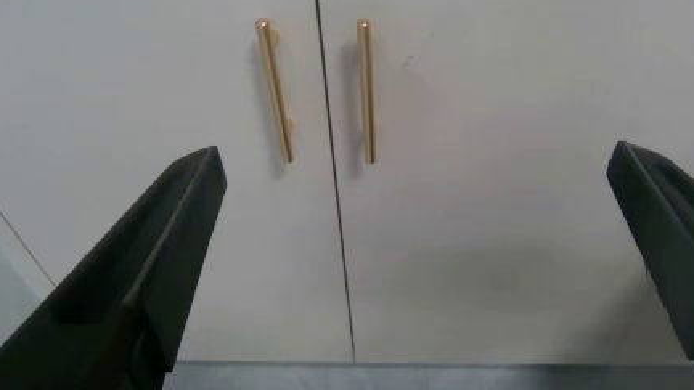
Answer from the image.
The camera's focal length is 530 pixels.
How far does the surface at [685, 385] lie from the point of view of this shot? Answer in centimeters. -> About 90.5 cm
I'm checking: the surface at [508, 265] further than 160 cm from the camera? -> No
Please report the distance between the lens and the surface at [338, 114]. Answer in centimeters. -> About 50.6 cm
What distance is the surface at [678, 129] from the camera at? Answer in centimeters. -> About 50.2 cm
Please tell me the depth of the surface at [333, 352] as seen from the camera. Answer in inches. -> About 33.2 in
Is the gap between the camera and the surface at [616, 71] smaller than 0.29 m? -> No
